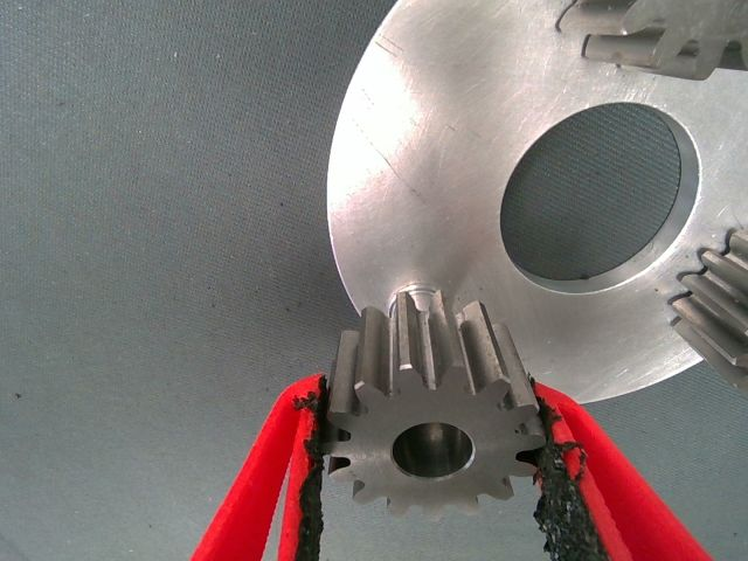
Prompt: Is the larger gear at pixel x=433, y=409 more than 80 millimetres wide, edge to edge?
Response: no

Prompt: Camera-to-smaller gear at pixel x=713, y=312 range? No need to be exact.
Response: 124 millimetres

